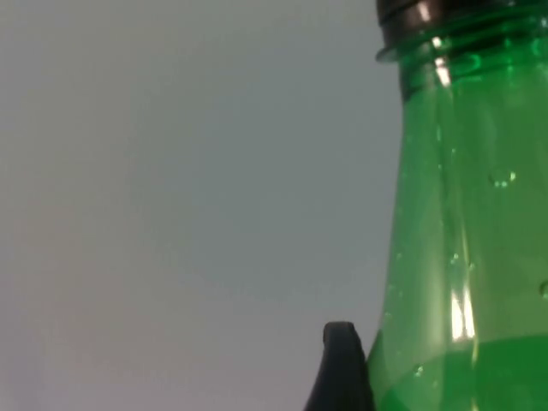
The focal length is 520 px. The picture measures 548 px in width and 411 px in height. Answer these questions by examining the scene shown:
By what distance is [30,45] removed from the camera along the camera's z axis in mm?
319

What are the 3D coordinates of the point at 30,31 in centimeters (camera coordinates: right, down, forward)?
(-14.8, -11.0, 31.8)

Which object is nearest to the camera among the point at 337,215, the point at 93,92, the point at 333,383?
the point at 333,383

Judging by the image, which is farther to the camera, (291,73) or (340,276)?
(340,276)

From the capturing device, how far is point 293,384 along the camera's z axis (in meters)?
0.382

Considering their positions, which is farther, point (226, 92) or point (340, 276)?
point (340, 276)

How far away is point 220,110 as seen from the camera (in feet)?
1.116

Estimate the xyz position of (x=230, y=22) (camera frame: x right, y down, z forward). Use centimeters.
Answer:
(-2.9, -12.1, 33.2)

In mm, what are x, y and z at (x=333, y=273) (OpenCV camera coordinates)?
(40, 42, 377)

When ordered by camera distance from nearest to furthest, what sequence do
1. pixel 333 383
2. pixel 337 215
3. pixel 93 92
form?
pixel 333 383
pixel 93 92
pixel 337 215

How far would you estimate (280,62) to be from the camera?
0.342 metres

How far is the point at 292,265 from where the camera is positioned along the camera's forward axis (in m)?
0.370

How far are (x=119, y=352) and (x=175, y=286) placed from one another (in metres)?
0.056

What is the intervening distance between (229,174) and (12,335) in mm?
170

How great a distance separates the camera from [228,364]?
36.8cm

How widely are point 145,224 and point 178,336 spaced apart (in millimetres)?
79

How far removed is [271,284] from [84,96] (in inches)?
6.83

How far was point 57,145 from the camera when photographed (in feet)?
1.084

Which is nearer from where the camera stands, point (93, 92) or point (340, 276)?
point (93, 92)

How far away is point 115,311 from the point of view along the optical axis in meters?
0.345

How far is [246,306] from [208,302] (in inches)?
1.05

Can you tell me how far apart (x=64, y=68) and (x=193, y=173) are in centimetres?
10.0

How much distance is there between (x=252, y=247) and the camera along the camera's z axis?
360mm
